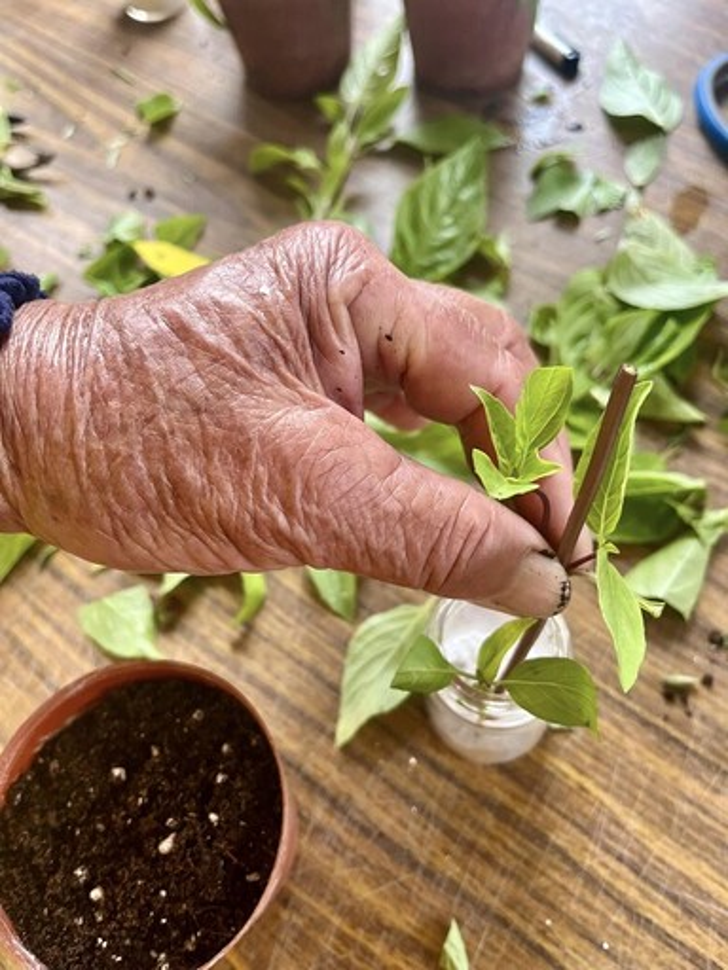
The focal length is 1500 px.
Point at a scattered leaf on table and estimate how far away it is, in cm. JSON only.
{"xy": [442, 216], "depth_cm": 56.6}
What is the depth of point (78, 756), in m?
0.440
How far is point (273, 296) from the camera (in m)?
0.401
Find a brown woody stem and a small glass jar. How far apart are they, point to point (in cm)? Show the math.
Brown woody stem: at (586, 491), depth ≈ 34.3 cm
Small glass jar: at (474, 703), depth ≈ 45.0 cm
Offset in the image plane ≈ 6.6 cm
Depth offset = 45.0 - 34.3 = 10.7 cm
Straight-line distance = √(offset in the image plane² + depth offset²) = √(6.6² + 10.7²) = 12.6 cm
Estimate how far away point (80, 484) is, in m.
0.386
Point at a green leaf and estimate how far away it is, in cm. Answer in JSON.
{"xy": [613, 470], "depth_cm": 34.0}
